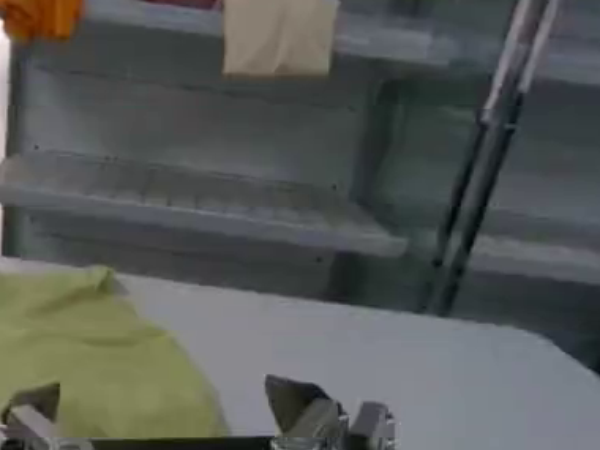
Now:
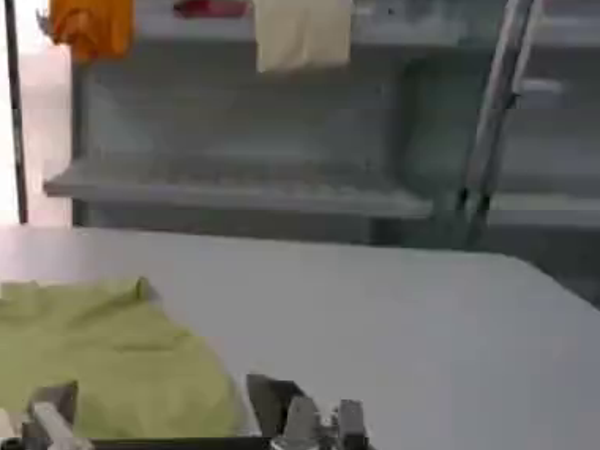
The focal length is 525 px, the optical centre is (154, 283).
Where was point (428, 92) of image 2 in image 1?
[405, 115]
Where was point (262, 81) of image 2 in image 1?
[225, 84]
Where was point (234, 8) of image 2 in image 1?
out of view
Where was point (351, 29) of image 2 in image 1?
[333, 36]
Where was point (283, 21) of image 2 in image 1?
[258, 18]
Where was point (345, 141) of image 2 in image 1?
[311, 160]
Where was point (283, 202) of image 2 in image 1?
[243, 227]
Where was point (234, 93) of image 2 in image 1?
[195, 96]
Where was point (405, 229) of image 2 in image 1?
[370, 263]
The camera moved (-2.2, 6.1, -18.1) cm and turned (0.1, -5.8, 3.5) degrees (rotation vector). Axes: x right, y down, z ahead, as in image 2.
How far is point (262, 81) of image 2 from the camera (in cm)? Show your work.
Same point in image 1: (225, 84)
Lens distortion: small
With the camera's turn undone = (225, 84) rotated by (-0.1, 5.8, -3.5) degrees = (267, 76)
Parallax in x = 267 - 262 = 5 px, too small to triangulate
Depth ≈ 146.3 cm
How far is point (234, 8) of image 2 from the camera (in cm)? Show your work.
Same point in image 1: out of view, so can't triangulate
Depth ≈ 119.7 cm
